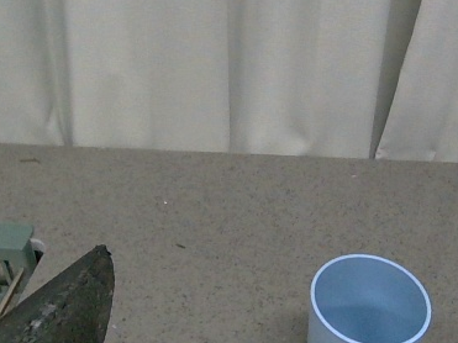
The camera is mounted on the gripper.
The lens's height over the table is 35 centimetres.
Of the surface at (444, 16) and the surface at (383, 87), the surface at (444, 16) is higher.
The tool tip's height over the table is 27 centimetres.
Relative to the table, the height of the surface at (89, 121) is 3 centimetres.
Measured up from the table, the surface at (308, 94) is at 9 centimetres.
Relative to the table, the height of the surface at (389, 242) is 0 centimetres.
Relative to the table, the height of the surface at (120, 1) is 19 centimetres.
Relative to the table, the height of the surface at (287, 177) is 0 centimetres.
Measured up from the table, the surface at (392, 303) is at 7 centimetres.
